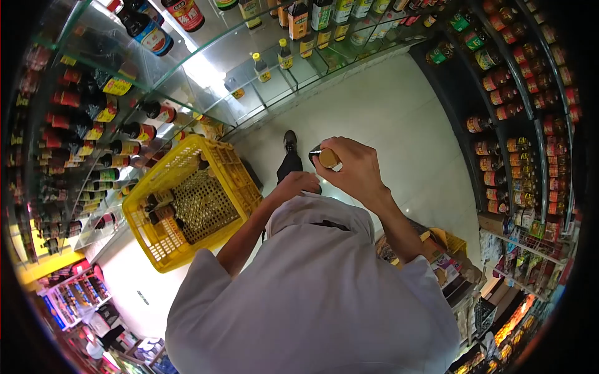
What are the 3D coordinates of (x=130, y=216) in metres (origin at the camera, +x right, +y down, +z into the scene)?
(-0.754, 0.226, 0.617)

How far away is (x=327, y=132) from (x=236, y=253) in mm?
1242

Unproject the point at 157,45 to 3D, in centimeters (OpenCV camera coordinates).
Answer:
(-32.3, -28.8, 29.4)

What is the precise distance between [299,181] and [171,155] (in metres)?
0.485

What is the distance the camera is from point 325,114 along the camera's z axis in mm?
1466

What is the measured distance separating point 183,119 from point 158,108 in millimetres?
268

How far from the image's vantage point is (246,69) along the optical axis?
3.147 feet

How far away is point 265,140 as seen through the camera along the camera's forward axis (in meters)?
1.477

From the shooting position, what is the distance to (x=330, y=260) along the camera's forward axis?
0.897 feet

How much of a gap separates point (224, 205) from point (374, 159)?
0.806 meters

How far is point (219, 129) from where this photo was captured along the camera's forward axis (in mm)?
1097

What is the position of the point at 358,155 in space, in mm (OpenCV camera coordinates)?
(89, -18, 259)

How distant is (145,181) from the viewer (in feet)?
2.004

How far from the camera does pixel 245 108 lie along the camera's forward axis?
1.179 meters

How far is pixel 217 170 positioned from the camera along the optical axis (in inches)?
22.31

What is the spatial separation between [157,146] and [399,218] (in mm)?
1003

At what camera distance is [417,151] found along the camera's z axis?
4.310 ft

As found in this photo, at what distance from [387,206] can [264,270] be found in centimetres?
22.6
